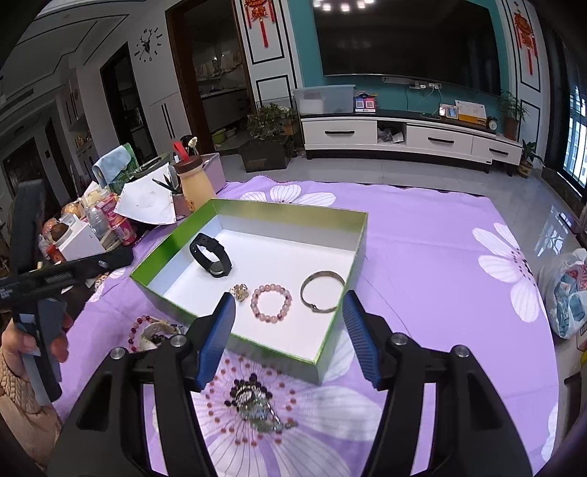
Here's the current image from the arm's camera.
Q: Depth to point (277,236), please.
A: Roughly 38 cm from the viewpoint.
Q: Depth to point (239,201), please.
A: Roughly 37 cm from the viewpoint.
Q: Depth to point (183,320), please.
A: Roughly 24 cm from the viewpoint.
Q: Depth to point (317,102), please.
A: Roughly 155 cm from the viewpoint.
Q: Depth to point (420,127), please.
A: Roughly 137 cm from the viewpoint.
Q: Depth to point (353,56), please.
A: Roughly 136 cm from the viewpoint.
